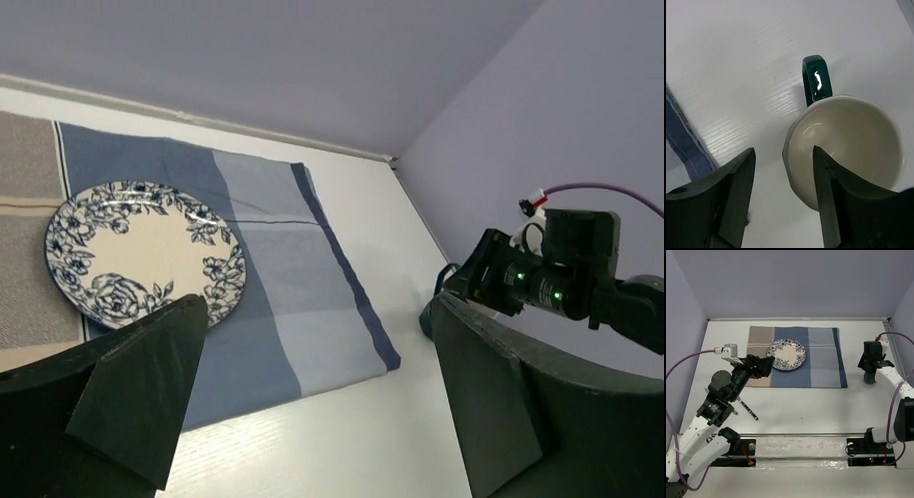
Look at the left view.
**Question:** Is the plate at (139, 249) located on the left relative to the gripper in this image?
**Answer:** yes

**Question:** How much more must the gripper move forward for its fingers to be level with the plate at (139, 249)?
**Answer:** 0.215 m

